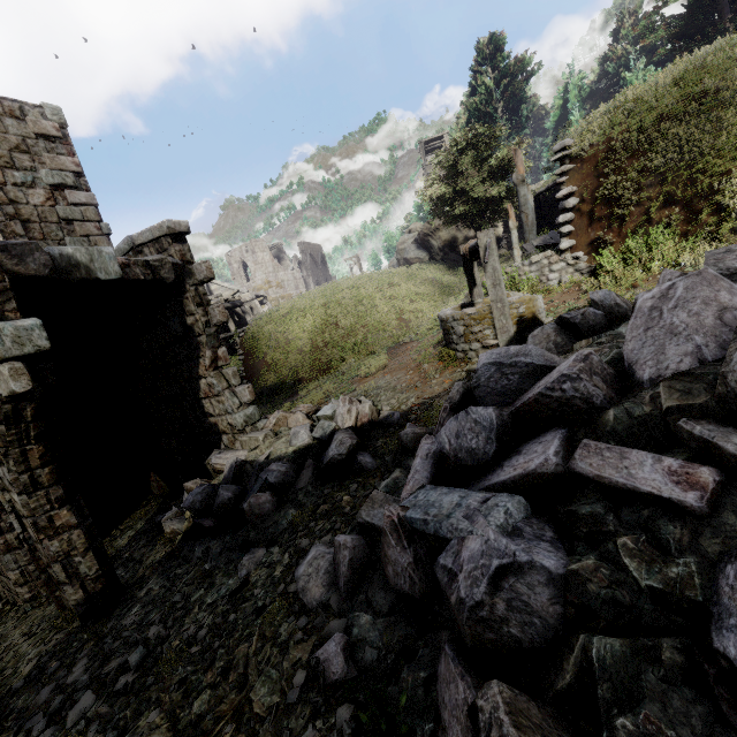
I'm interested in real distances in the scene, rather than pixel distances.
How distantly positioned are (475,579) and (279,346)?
14.2 m

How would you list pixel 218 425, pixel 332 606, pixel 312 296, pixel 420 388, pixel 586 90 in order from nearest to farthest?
1. pixel 332 606
2. pixel 420 388
3. pixel 218 425
4. pixel 312 296
5. pixel 586 90

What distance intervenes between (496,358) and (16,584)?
29.6 feet

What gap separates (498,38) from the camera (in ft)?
115

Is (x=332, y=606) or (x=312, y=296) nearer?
(x=332, y=606)

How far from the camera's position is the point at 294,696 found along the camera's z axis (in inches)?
104

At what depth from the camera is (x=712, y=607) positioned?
159cm

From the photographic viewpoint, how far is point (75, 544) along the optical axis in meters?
4.88

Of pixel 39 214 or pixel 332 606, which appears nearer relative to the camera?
pixel 332 606

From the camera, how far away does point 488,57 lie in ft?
120

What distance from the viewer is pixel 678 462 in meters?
1.98

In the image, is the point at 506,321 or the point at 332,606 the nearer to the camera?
the point at 332,606

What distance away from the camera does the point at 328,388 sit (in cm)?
991

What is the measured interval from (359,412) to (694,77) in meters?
8.78

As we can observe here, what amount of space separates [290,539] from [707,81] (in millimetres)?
10187

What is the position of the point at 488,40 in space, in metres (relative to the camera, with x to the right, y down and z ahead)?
(11.72, -31.90, 35.88)

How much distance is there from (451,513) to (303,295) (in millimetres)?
15685

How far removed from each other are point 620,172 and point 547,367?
21.8 feet

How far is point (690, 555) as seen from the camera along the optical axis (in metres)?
1.77

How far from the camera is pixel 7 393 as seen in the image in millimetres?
3873

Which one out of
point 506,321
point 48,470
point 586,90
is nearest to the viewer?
point 48,470

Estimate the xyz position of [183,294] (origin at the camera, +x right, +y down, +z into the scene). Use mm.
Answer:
(-3519, -1414, 7016)

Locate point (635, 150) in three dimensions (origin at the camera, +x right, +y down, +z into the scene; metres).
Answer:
(5.34, -4.37, 7.39)
